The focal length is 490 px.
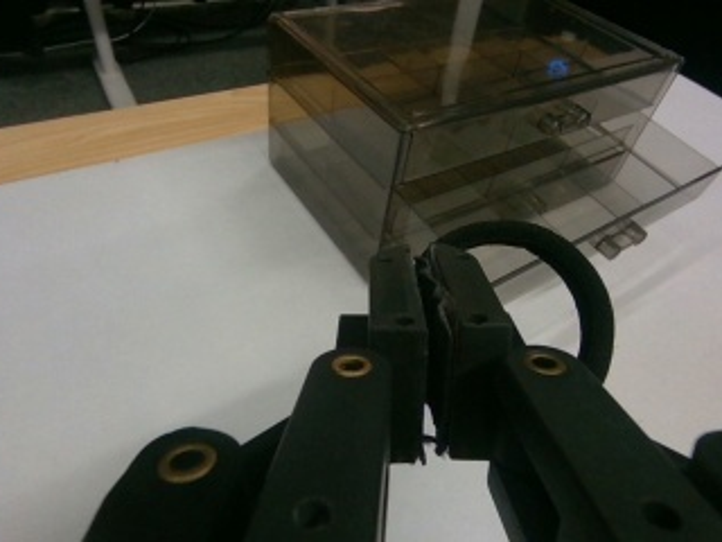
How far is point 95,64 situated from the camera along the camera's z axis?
1.577 meters

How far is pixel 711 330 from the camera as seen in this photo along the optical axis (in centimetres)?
29.9

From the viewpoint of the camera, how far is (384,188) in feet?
0.777

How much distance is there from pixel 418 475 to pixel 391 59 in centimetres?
22.8

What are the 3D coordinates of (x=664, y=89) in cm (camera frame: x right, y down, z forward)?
(20.7, -12.4, 32.6)

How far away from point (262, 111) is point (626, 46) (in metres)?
0.286

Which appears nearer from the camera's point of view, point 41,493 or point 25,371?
point 41,493

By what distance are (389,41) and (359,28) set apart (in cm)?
1.9

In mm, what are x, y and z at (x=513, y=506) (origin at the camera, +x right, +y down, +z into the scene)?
(22, 35, 71)

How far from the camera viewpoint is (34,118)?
1.406 meters

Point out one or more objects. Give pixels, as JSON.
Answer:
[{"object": "black ring-shaped hair tie", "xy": [569, 283]}, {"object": "smoky clear drawer box", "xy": [459, 114]}]

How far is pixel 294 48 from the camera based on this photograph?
0.875 feet

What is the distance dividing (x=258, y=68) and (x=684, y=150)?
1.676 meters

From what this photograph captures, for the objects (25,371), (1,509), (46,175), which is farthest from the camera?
(46,175)

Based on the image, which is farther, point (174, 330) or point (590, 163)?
point (590, 163)

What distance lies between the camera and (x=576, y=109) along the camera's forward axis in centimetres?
27.7

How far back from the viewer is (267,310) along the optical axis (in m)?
0.270

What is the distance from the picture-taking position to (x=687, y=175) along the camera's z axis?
0.322 m
